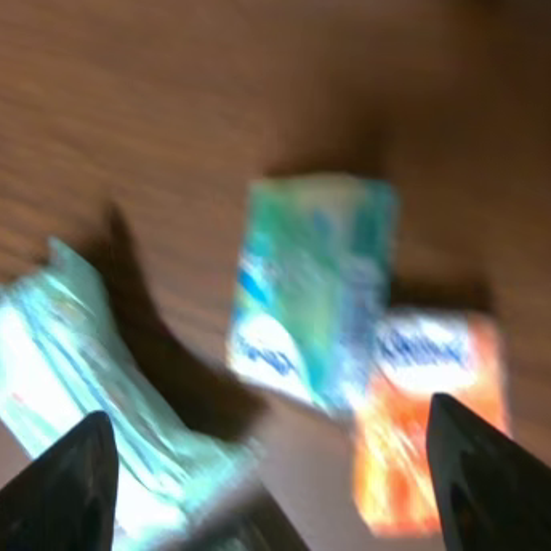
Operator: aim check on the green packet located at (50, 369), tolerance 5 cm
Return JSON.
Robot: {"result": false}
Operator: Please report the distance between the lens and the green packet located at (50, 369). Use centimetres. Return JSON.
Robot: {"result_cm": 18.8}
